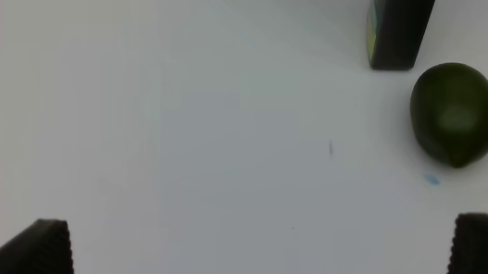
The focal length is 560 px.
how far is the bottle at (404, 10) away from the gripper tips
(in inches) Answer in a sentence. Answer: The bottle at (404, 10) sits 11.8 in from the gripper's fingertips.
